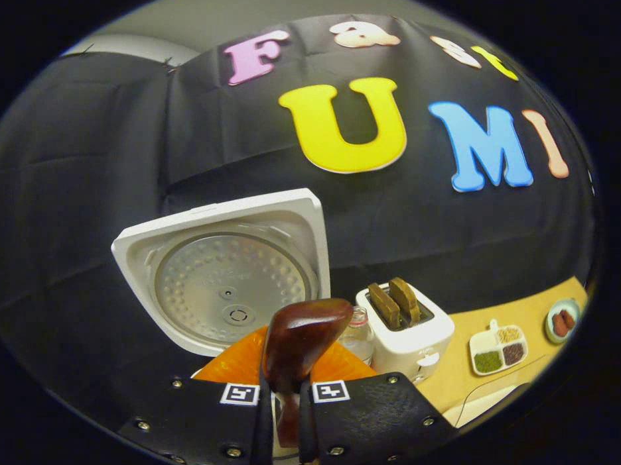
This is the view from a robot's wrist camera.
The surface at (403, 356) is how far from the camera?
roughly 23.1 cm
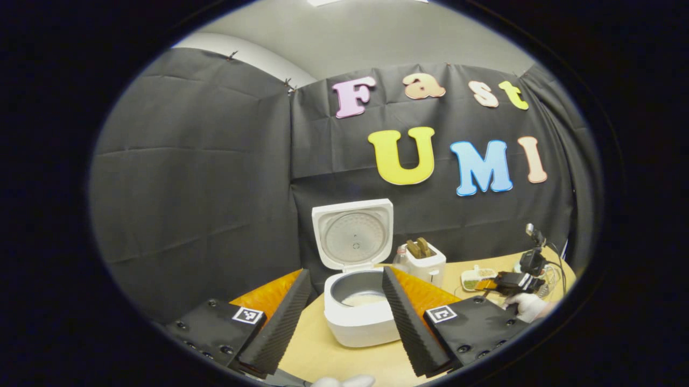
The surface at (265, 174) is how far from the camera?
roughly 88.2 cm
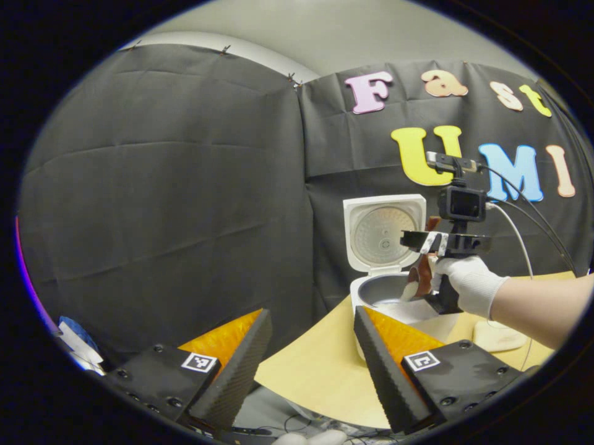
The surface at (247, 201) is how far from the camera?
roughly 85.5 cm
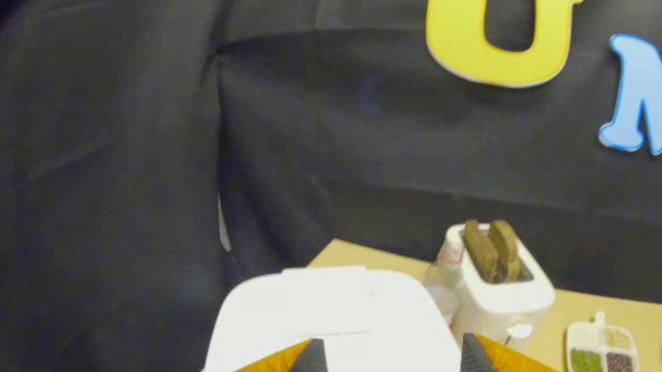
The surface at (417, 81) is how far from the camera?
roughly 58.2 cm
